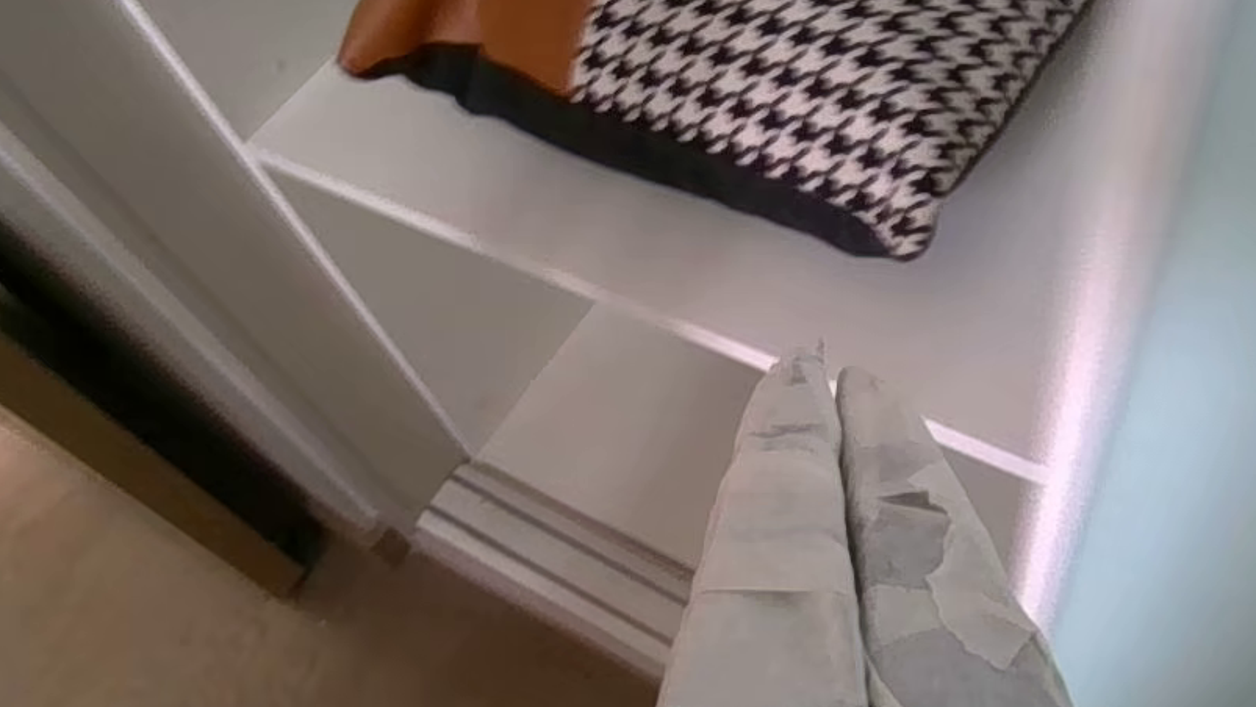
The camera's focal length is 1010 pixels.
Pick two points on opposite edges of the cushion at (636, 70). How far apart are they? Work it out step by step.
Actual size ≈ 40.4 cm
Edge pixels: (341, 70), (1040, 70)
Size in pixels = 1040 - 341 = 699 px
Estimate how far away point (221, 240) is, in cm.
75.3
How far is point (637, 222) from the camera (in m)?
0.608
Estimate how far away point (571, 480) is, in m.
1.068
